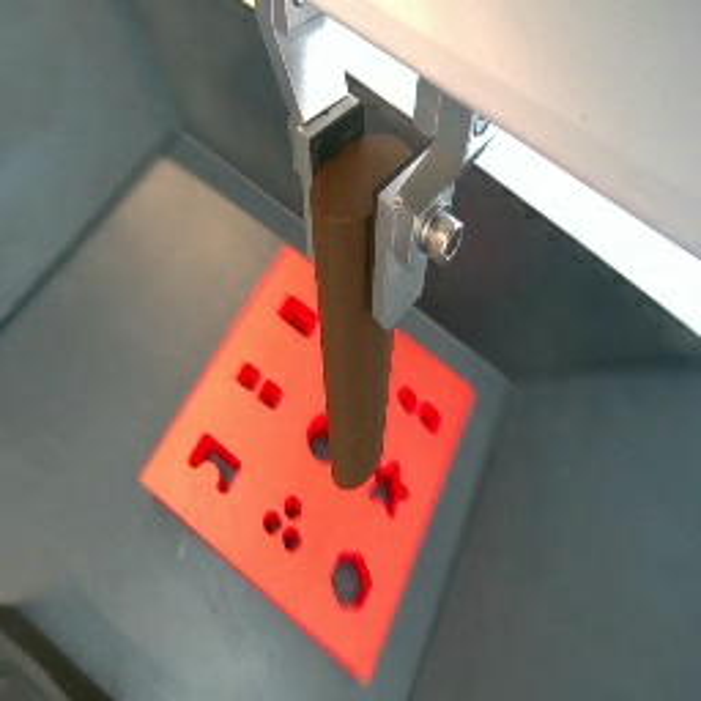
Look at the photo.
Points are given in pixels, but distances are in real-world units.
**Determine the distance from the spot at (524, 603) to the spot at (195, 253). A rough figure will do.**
44 cm.

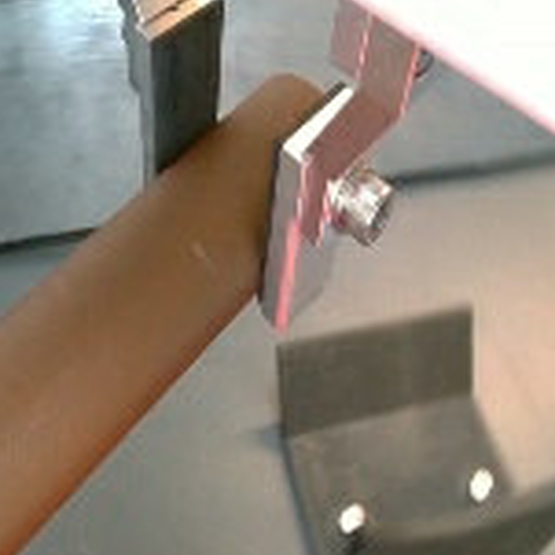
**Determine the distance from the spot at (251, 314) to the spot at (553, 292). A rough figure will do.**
21 cm.

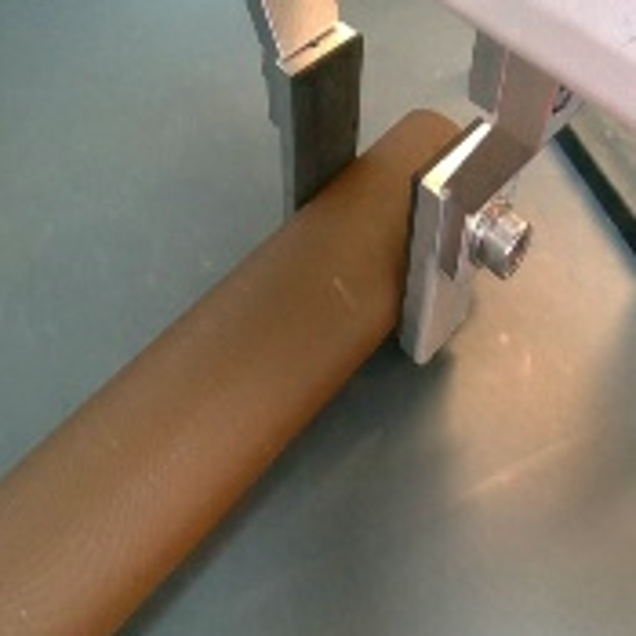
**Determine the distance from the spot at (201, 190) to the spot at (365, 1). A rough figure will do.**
10 cm.

